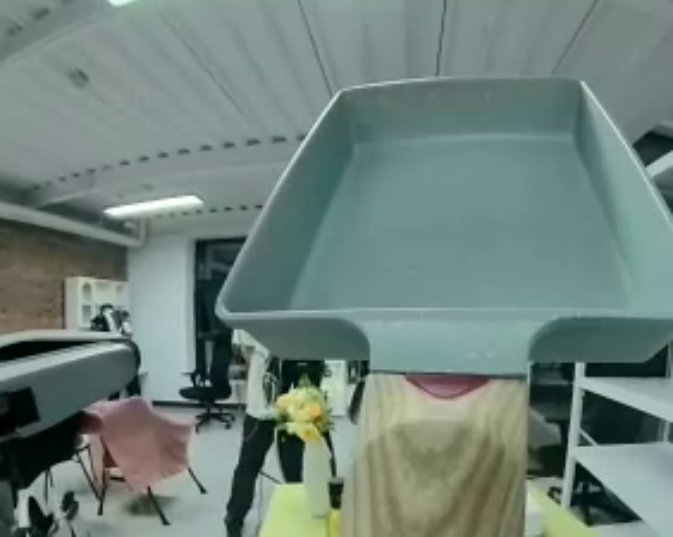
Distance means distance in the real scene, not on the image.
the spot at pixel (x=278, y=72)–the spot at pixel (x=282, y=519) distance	2.53 m
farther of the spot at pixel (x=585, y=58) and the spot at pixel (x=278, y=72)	The spot at pixel (x=278, y=72)
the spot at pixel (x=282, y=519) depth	0.79 m
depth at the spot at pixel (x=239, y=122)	3.10 m
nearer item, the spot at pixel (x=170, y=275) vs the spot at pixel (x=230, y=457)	The spot at pixel (x=230, y=457)
